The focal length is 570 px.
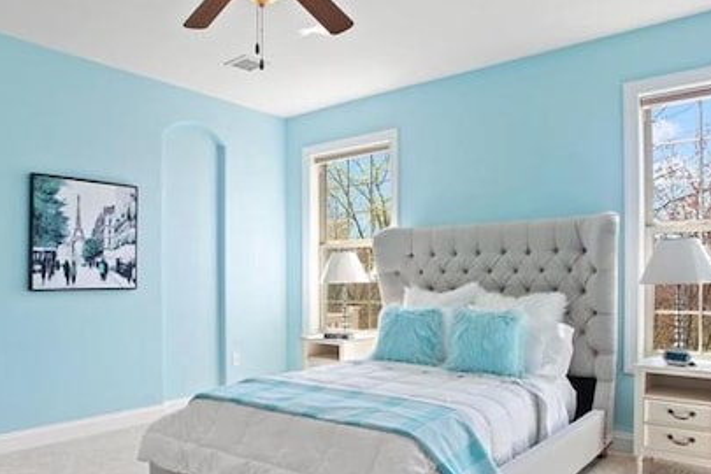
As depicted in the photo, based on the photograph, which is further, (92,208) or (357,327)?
(357,327)

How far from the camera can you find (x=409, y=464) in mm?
2044

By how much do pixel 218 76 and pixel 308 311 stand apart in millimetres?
2356

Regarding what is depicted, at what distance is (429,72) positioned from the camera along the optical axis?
15.7 feet

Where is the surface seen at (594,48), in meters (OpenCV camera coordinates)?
(1.66, -1.30, 4.20)

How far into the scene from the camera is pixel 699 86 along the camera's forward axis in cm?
383

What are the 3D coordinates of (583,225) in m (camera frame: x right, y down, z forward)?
(1.54, -0.07, 3.95)

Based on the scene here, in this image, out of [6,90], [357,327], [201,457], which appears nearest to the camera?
[201,457]

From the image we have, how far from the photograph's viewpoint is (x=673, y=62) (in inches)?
154

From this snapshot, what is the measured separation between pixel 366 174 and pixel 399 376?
2645mm

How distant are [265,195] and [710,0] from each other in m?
3.84

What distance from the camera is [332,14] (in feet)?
8.74

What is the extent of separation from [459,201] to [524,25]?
1389mm

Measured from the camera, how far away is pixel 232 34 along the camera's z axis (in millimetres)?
3981

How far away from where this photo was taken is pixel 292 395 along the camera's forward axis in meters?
2.76

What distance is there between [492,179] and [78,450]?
12.0ft

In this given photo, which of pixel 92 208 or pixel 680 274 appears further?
pixel 92 208

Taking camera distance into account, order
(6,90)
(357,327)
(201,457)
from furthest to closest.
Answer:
1. (357,327)
2. (6,90)
3. (201,457)

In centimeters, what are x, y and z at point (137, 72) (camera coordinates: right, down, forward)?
(-176, -131, 467)

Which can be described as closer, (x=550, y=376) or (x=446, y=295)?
(x=550, y=376)

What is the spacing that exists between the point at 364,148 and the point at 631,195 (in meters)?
2.39

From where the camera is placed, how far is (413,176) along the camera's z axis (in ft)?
16.6

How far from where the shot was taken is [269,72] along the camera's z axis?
15.6 ft
